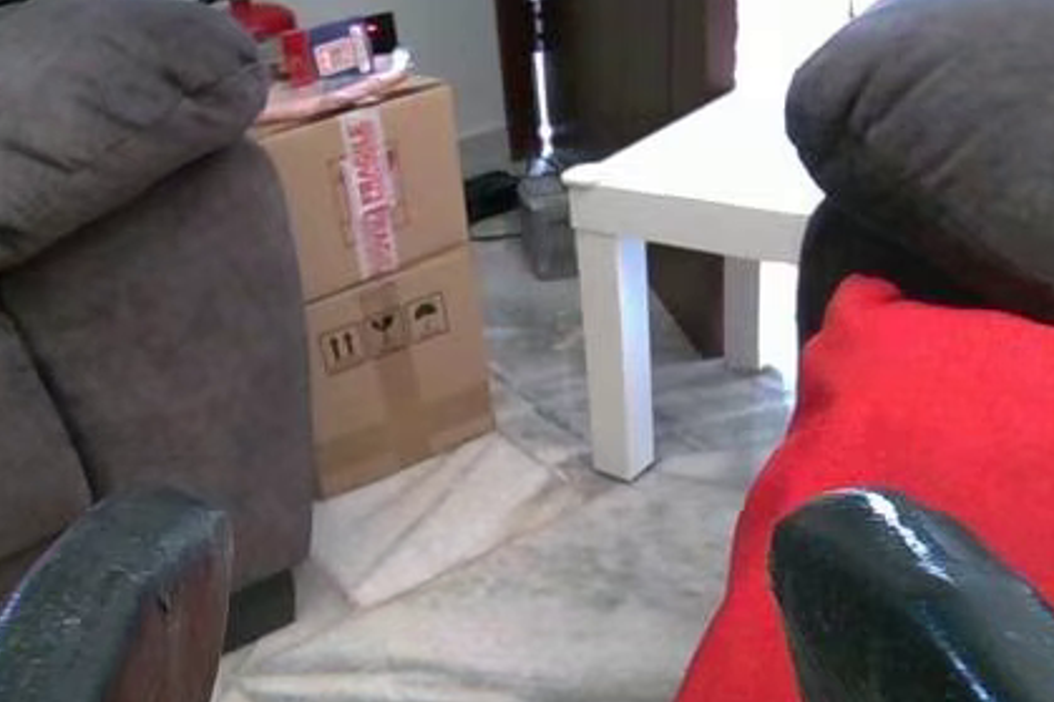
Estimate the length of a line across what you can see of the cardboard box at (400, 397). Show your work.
True size ≈ 21.2 cm
Opposite edges: (386, 279), (408, 464)
Size in pixels = √((408 - 386)² + (464 - 279)²) = 186 px
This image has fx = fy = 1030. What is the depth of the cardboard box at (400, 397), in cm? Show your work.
Distance = focal length · true size / size in pixels = 1030 · 21.2 / 186 = 117.4 cm
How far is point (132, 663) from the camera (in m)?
0.069
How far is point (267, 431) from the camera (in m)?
0.852
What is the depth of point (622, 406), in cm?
102.6
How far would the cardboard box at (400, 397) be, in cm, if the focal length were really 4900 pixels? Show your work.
Distance = focal length · true size / size in pixels = 4900 · 21.2 / 186 = 558.5 cm
